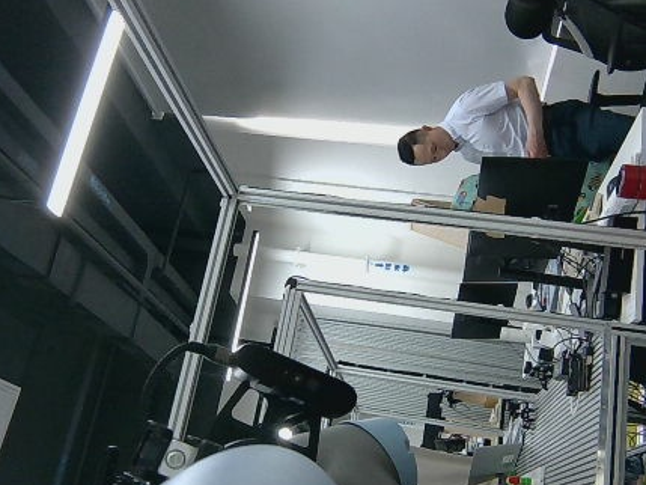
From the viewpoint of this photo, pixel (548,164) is 209.0 cm away.
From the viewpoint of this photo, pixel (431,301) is 204.1 cm away.
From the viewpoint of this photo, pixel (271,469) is 19.3 cm away.
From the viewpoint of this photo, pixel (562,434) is 218.4 cm away.
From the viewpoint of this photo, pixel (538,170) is 211.1 cm away.
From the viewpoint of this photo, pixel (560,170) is 208.3 cm away.
